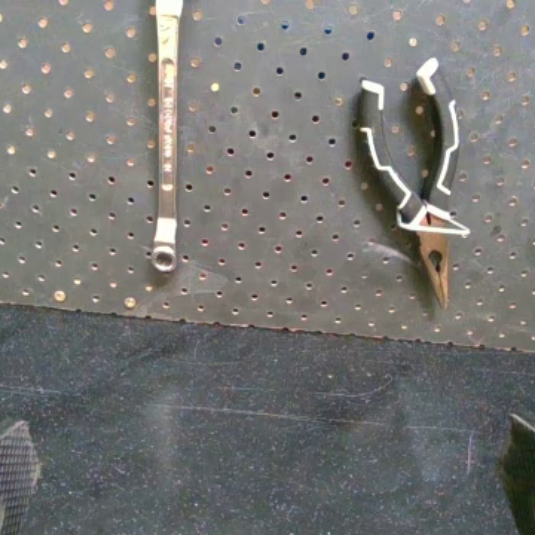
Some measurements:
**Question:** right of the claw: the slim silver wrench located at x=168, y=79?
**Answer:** No.

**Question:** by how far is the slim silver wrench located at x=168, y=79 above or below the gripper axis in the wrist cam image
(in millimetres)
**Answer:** Up: 48 millimeters.

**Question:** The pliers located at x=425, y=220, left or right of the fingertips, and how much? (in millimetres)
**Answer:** Right: 95 millimeters.

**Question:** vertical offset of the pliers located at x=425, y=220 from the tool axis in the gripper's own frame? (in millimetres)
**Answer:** Down: 37 millimeters.

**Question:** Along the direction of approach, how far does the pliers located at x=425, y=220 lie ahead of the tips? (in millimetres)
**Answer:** 229 millimeters.

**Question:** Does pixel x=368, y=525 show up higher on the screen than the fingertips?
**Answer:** No.

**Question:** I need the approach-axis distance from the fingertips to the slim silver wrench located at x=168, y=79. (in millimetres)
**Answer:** 228 millimeters.

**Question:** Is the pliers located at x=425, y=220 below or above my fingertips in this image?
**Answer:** Above.

